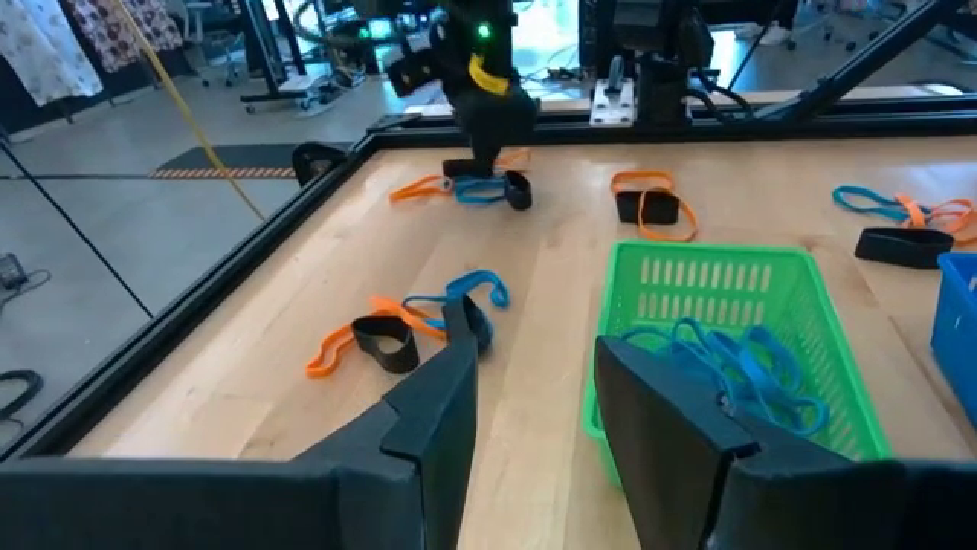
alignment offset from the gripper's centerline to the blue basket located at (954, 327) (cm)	23.0 to the right, then 5.5 down
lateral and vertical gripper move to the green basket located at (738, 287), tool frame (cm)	14.0 to the right, then 5.3 down
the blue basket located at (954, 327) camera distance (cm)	25.5
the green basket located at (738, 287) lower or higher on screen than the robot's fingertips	higher
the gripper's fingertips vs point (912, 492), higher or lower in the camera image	higher
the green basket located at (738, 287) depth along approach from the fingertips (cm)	18.8
